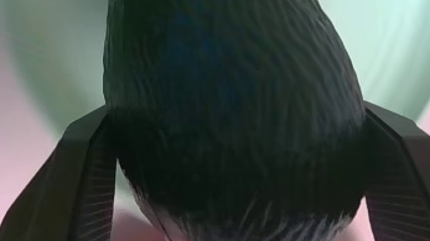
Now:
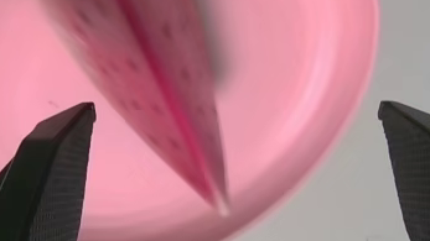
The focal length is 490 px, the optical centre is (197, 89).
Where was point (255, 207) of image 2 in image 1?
out of view
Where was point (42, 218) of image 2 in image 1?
on the gripper
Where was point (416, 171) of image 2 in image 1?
on the gripper
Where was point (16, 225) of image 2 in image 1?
on the gripper
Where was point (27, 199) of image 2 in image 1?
on the gripper
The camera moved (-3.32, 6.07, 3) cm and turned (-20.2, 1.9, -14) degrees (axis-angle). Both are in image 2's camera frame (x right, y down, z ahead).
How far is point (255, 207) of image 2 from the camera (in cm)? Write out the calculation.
Same point in image 1: out of view, so can't triangulate
Depth ≈ 25.4 cm
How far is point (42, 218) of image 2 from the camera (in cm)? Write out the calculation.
Same point in image 1: it moves with the camera, so can't triangulate
Depth ≈ 8.8 cm
